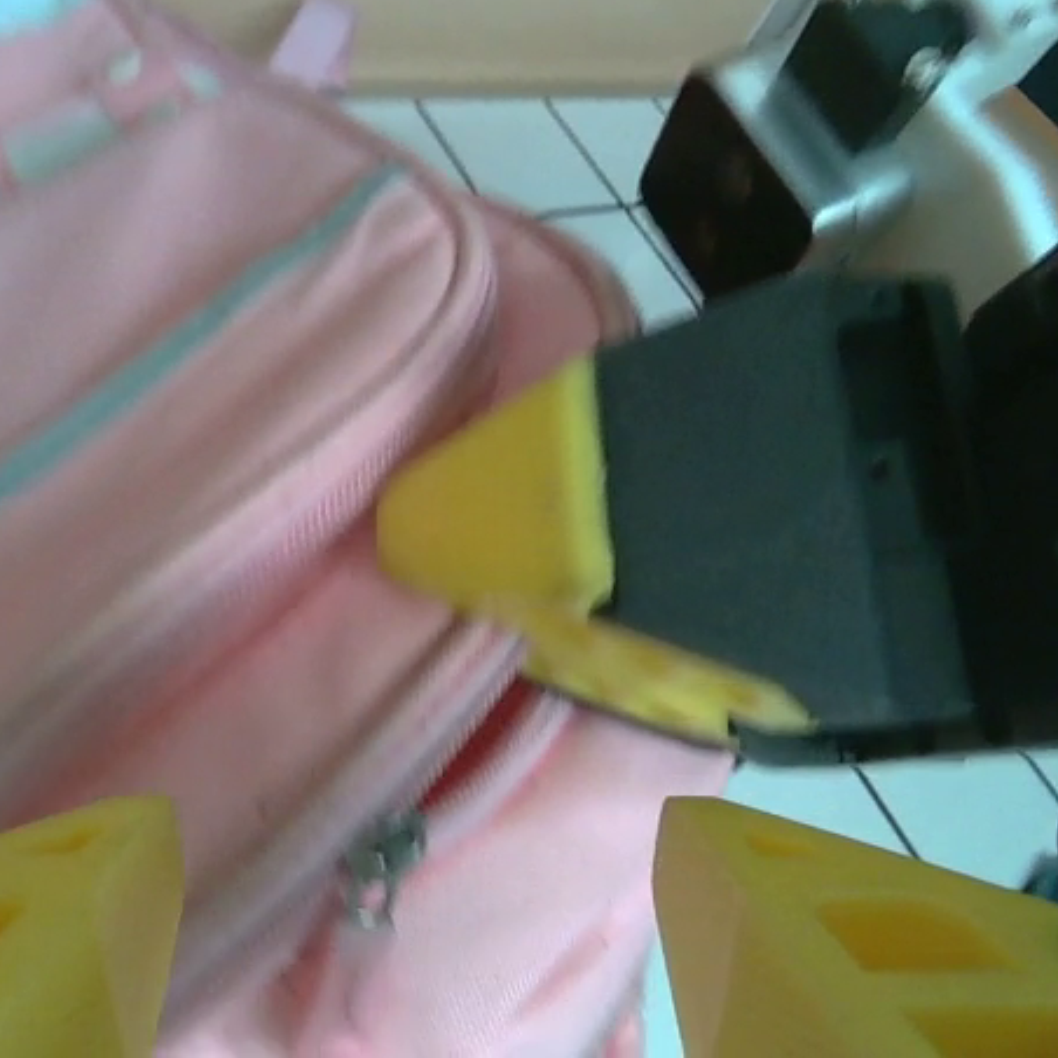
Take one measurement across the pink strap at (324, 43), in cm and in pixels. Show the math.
Real size ≈ 3.4 cm
Edge pixels: (288, 29), (349, 53)
Apparent size = √((349 - 288)² + (53 - 29)²) = 66 px
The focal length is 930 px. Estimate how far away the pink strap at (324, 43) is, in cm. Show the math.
Distance = focal length · real size / apparent size = 930 · 3.4 / 66 = 47.9 cm
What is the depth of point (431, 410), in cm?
17.1
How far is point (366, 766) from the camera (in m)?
0.144
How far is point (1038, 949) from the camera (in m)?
0.063
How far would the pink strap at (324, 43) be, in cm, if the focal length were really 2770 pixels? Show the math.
Distance = focal length · real size / apparent size = 2770 · 3.4 / 66 = 142.7 cm
